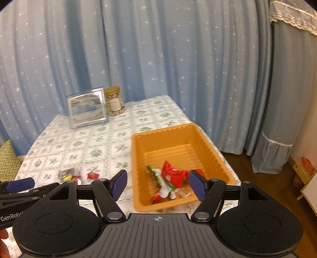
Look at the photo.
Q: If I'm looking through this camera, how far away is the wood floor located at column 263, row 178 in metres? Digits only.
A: 1.135
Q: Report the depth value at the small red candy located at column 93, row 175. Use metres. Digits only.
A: 0.405
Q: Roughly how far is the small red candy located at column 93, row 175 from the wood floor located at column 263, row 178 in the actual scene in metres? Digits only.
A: 1.449
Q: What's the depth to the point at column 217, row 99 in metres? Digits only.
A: 1.038
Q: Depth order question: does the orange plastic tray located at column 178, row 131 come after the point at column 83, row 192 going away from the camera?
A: yep
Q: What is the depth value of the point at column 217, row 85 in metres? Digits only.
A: 0.958
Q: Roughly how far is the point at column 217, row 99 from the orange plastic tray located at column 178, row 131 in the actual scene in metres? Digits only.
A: 0.734
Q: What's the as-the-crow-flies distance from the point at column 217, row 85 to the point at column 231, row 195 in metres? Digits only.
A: 1.040
